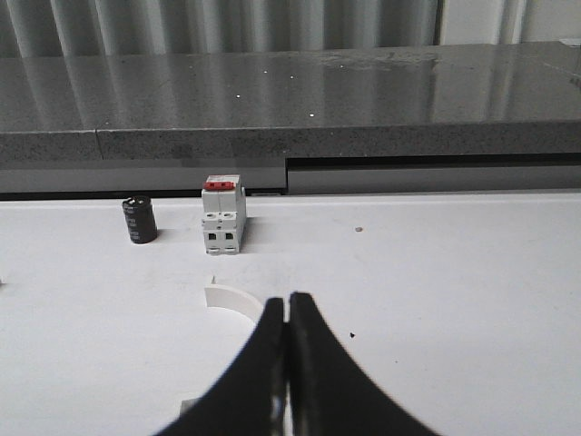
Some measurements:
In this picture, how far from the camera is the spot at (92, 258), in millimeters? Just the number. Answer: 484
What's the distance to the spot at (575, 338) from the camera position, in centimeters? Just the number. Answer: 34.9
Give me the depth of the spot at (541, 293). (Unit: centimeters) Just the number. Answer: 39.8
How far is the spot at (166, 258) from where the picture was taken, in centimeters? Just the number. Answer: 47.6
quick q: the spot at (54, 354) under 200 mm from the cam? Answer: no
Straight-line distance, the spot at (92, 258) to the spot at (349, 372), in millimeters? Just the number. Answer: 464
